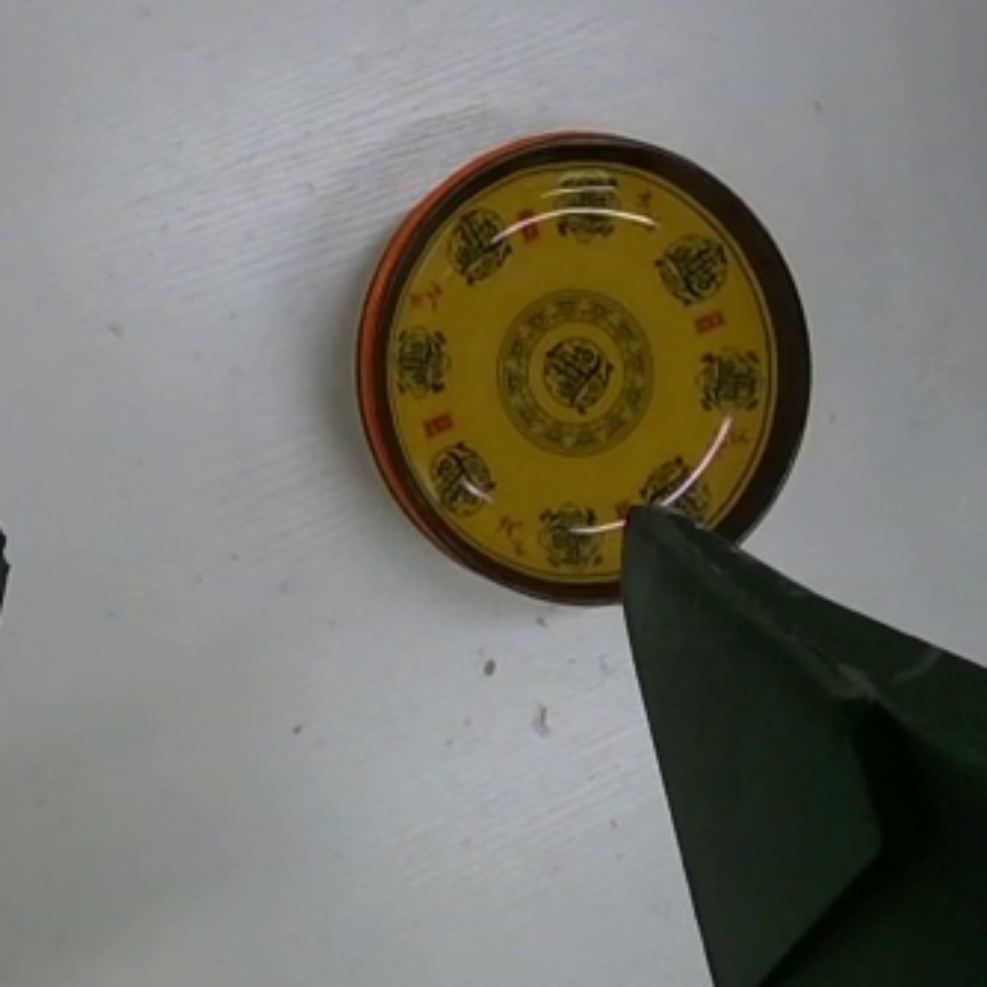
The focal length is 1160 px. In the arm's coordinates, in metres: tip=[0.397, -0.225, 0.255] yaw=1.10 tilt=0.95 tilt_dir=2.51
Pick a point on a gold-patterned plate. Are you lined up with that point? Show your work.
Gold-patterned plate: at (586, 356)
Spot straight below the gripper: (181, 485)
Error right in the image ~ 0.131 m
Error up in the image ~ 0.041 m
Image right, in the arm's axes = (cos(yaw), sin(yaw)) = (cos(1.10), sin(1.10)) = (0.454, 0.891)
Image up, in the arm's axes = (-sin(yaw), cos(yaw)) = (-0.891, 0.454)
Move = error right * image right + error up * image up = 0.131 * (0.454, 0.891) + 0.041 * (-0.891, 0.454) = (0.023, 0.135) m
New position = tip + move = (0.397, -0.225) + (0.023, 0.135) = (0.420, -0.090) m
Length of the move = sqrt(0.023**2 + 0.135**2) = 0.137 m
Lined up (within 0.02 m)? 0.137 >= 0.02, so no
